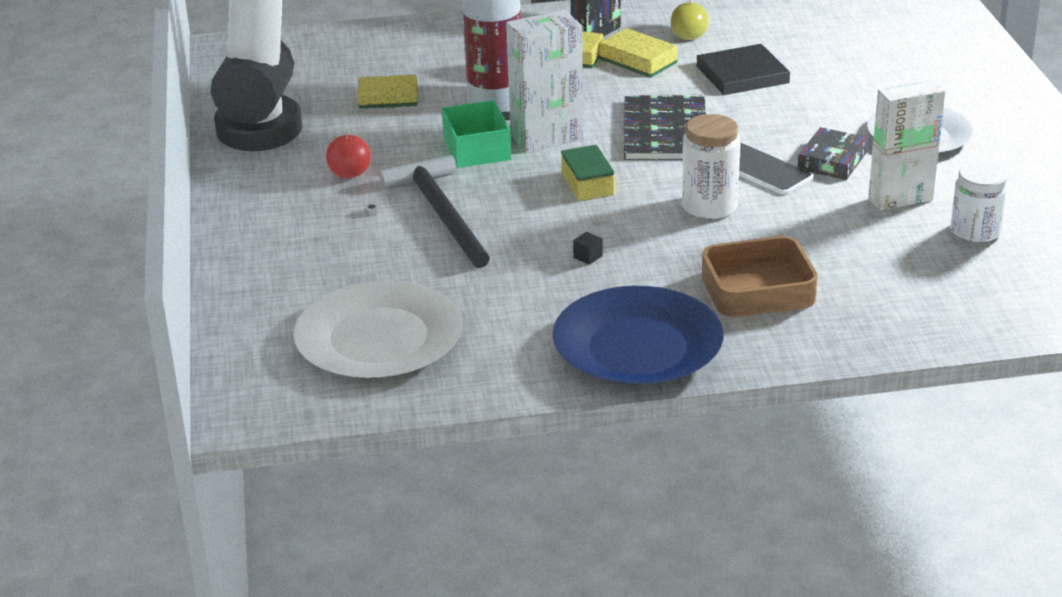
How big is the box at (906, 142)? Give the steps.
Physical size ≈ 18.0 cm
Opposite edges: (901, 206), (912, 84)
Size in pixels = √((912 − 901)² + (206 − 84)²) = 122 px
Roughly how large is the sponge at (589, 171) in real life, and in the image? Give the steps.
Physical size ≈ 7.2 cm
Opposite edges: (564, 176), (612, 168)
Size in pixels = √((612 − 564)² + (176 − 168)²) = 49 px
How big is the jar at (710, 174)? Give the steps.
Physical size ≈ 14.6 cm
Opposite edges: (709, 219), (712, 114)
Size in pixels = √((712 − 709)² + (219 − 114)²) = 105 px
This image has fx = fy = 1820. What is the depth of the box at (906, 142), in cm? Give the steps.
Depth = focal length × physical size ÷ size in pixels = 1820 × 18.0 ÷ 122 = 268.5 cm
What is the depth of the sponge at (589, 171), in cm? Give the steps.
Depth = focal length × physical size ÷ size in pixels = 1820 × 7.2 ÷ 49 = 267.4 cm
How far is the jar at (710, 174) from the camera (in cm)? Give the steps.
Depth = focal length × physical size ÷ size in pixels = 1820 × 14.6 ÷ 105 = 253.1 cm
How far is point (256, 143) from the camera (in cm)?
273.6
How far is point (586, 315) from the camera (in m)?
2.336
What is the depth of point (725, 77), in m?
2.860
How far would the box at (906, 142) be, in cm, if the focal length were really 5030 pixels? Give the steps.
Depth = focal length × physical size ÷ size in pixels = 5030 × 18.0 ÷ 122 = 742.1 cm
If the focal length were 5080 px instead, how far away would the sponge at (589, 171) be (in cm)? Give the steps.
Depth = focal length × physical size ÷ size in pixels = 5080 × 7.2 ÷ 49 = 746.4 cm
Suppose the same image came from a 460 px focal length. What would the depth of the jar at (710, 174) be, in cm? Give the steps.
Depth = focal length × physical size ÷ size in pixels = 460 × 14.6 ÷ 105 = 64.0 cm
